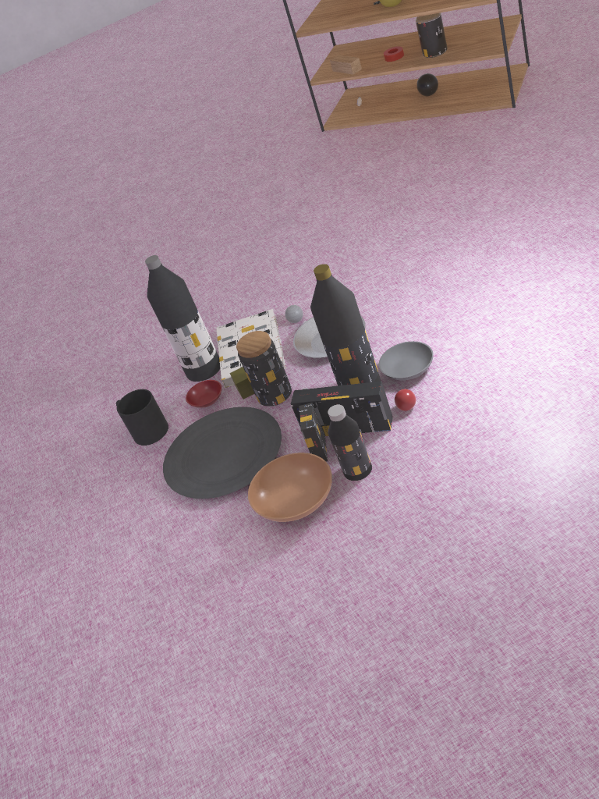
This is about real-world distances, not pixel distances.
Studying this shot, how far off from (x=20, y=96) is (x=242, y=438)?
2.88m

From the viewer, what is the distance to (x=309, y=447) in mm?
1708

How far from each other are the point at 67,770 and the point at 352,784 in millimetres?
465

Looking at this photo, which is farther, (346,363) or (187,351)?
(187,351)

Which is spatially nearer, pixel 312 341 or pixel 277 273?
pixel 312 341

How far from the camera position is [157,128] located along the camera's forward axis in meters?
3.27

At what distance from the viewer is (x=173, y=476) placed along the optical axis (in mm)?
1817

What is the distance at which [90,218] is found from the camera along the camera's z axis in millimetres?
2874

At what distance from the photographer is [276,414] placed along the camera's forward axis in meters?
1.88

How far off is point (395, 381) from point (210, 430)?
404 mm

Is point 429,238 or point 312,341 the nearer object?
point 312,341

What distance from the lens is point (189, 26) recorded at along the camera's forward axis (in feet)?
13.37

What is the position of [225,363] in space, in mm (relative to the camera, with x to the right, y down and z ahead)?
(-169, -83, 2032)

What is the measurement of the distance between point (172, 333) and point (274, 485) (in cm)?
45.9

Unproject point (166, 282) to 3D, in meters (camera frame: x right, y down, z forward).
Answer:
(-0.282, -0.248, 1.896)

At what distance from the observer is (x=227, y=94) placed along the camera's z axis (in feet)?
10.91

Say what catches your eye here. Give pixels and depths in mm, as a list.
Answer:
- ball [294,314]: 2079 mm
- bowl [406,360]: 1882 mm

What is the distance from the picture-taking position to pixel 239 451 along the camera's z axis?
182.6 cm
